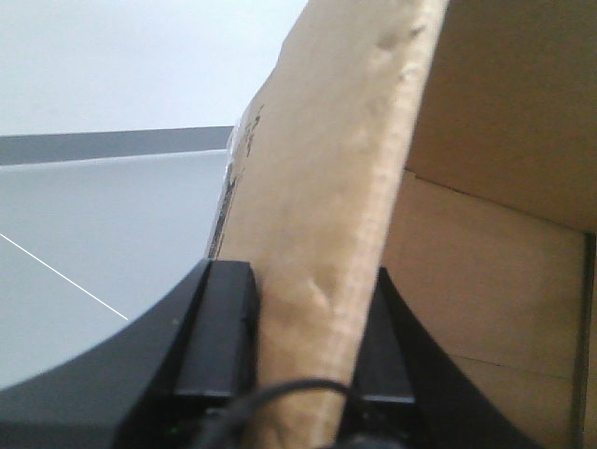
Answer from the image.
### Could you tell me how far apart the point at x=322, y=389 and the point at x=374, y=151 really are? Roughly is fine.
4 centimeters.

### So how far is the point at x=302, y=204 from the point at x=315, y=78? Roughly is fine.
4 centimeters.

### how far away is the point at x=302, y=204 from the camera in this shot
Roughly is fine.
10 centimeters.

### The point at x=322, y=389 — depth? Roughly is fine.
7 centimeters.

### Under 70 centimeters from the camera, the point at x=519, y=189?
Yes.

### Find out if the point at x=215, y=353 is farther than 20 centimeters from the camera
No.

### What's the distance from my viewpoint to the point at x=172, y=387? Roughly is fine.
7 centimeters.

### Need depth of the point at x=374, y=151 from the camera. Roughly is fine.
8 centimeters.

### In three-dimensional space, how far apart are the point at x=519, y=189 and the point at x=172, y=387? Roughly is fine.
35 centimeters.

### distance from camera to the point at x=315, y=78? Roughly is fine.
12 centimeters.

